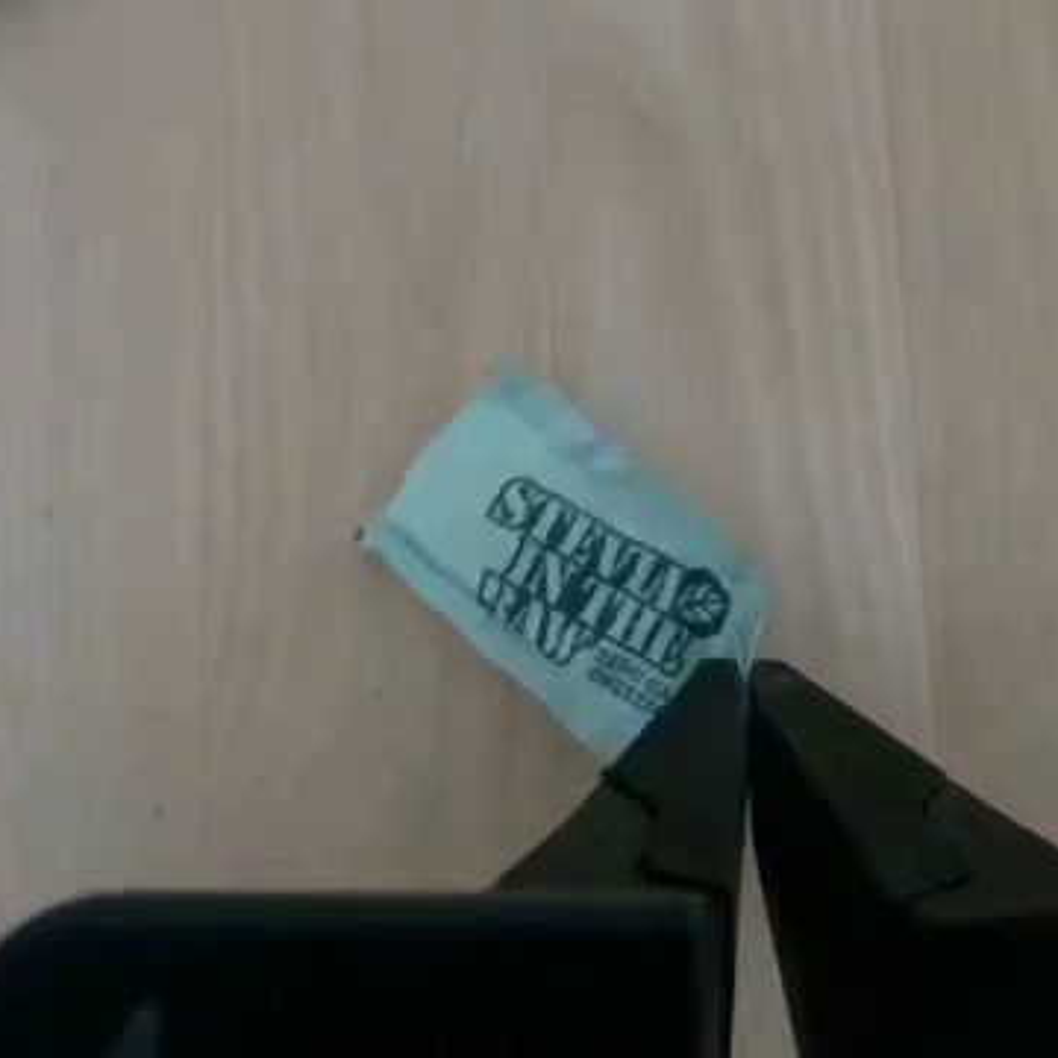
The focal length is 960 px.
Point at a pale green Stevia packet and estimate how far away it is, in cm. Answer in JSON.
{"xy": [539, 539], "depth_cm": 12.2}
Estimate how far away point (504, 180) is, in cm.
13.1
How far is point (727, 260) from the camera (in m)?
0.129
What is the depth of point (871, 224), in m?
0.129
